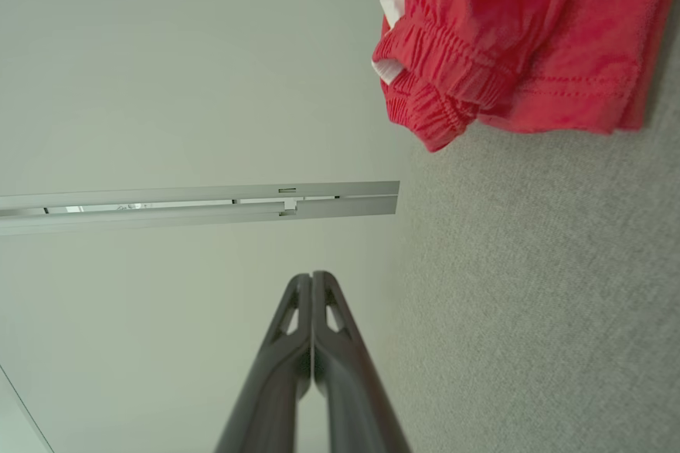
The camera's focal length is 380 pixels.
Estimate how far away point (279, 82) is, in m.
0.670
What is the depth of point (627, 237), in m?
0.137
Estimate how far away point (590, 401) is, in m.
0.158
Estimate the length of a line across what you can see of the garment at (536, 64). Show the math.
Physical size ≈ 12.7 cm
Edges: (372, 64), (654, 64)
Size in the image = 654 - 372 = 282 px
